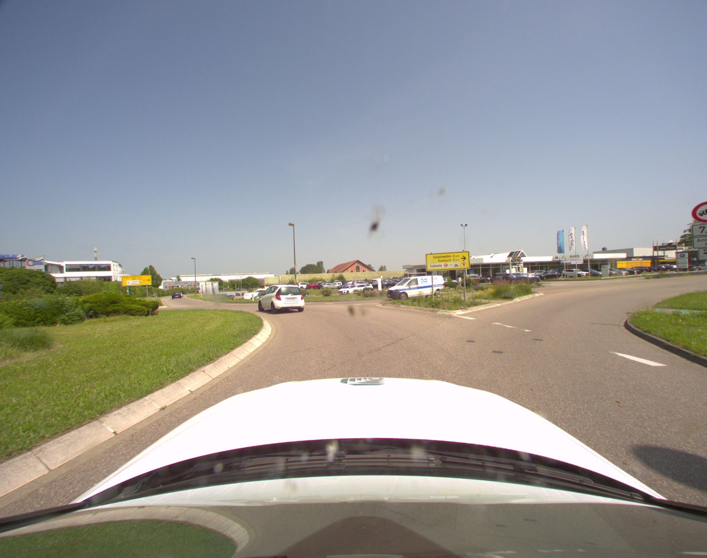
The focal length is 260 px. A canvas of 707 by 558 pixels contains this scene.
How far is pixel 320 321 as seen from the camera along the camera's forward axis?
1030 centimetres

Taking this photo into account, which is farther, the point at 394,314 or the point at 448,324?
the point at 394,314

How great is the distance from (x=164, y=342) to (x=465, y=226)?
136 ft

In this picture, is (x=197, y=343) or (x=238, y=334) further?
(x=238, y=334)

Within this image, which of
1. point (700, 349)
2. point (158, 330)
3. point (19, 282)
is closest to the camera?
point (700, 349)

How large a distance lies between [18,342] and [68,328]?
4.55 m

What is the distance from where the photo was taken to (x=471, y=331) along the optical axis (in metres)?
7.64

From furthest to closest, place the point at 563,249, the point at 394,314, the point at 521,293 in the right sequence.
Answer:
the point at 563,249 > the point at 521,293 > the point at 394,314

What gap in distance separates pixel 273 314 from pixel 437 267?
9.41 m

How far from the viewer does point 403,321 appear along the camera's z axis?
992cm

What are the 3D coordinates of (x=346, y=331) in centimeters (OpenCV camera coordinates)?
(-37, 164, 816)

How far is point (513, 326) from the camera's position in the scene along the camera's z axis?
841 centimetres

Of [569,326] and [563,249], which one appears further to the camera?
[563,249]

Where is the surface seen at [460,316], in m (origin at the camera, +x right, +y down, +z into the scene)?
(4.18, 1.59, 10.83)

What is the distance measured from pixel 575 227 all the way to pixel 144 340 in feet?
171

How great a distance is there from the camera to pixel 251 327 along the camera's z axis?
821cm

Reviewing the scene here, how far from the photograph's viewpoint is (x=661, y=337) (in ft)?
19.6

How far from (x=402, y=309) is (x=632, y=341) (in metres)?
9.22

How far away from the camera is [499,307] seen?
44.2 feet

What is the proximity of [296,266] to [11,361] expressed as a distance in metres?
21.5

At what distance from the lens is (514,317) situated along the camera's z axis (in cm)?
1016

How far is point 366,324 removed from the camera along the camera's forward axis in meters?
9.57

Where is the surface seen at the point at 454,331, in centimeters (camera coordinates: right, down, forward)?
(283, 158, 784)
